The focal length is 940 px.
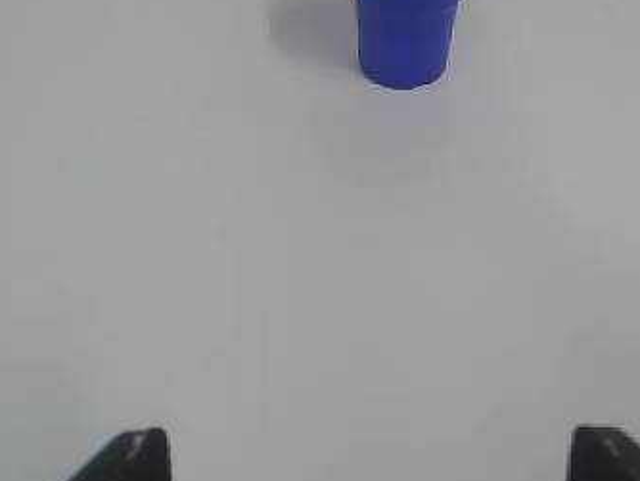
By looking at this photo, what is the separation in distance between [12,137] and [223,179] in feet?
0.380

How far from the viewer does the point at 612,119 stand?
1.663 feet

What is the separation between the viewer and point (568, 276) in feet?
1.443

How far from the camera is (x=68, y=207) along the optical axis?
1.545 feet

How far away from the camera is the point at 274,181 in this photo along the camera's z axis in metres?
0.482

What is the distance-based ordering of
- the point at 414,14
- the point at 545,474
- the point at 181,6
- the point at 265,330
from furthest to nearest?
the point at 181,6, the point at 414,14, the point at 265,330, the point at 545,474

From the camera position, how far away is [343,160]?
19.34 inches

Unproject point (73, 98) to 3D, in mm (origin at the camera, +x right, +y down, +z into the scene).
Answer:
(-134, -77, 521)

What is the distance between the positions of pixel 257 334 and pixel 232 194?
0.283 feet

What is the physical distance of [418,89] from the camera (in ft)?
1.721

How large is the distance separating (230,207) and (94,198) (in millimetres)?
68

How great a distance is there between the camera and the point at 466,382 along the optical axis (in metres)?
0.405

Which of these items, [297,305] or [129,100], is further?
[129,100]

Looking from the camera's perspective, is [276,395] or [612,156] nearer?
[276,395]

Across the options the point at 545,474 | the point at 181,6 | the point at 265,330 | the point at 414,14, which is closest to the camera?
the point at 545,474

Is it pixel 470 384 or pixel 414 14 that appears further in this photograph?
pixel 414 14

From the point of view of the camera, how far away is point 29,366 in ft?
1.355

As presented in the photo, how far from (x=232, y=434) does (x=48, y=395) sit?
0.266 feet

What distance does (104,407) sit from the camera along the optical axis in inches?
15.74

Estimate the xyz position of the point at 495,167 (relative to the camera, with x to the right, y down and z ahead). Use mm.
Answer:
(91, -38, 486)

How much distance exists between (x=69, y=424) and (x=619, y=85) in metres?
0.342

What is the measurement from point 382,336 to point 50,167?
7.72 inches

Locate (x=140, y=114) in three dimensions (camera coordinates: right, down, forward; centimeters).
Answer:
(-9.7, -6.8, 51.4)
